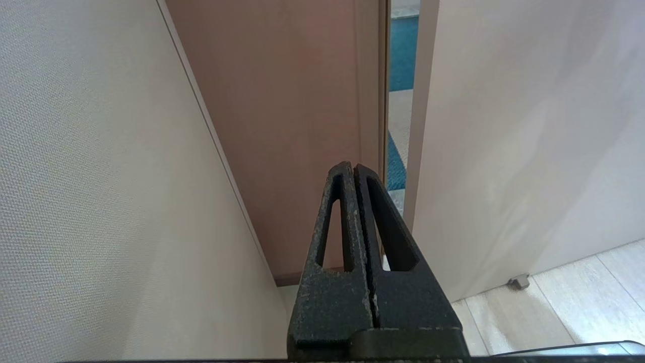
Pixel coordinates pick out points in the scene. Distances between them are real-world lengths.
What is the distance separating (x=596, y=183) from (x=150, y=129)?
84.4 cm

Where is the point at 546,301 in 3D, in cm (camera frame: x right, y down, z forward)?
(56.7, 29.4, 84.2)

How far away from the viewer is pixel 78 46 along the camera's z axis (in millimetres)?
265

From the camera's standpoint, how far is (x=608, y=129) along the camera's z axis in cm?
60.4

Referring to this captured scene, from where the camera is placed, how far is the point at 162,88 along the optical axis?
1.353ft

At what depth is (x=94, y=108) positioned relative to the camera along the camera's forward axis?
271 mm

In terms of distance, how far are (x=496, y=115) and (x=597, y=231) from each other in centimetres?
55.8

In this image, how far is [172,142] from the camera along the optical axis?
0.412 m

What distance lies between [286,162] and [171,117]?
1.095 ft

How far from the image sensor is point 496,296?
0.870 m

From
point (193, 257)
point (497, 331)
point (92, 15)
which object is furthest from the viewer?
point (497, 331)

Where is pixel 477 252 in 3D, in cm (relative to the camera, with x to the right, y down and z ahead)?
(35.9, 15.6, 77.8)

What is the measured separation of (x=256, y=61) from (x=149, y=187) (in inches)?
12.87

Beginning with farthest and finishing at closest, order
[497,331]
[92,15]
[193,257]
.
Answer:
[497,331]
[193,257]
[92,15]

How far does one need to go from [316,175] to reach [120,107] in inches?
19.60

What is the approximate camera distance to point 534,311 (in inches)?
32.74

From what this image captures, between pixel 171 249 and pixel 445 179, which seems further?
pixel 445 179

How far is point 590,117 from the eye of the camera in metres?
0.576

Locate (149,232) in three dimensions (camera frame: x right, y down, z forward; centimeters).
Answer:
(-17.2, 4.5, 32.2)

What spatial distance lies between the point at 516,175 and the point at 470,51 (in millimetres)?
294

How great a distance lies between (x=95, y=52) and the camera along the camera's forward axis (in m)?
0.286

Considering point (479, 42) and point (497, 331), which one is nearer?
point (479, 42)

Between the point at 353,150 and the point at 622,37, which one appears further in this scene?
the point at 353,150
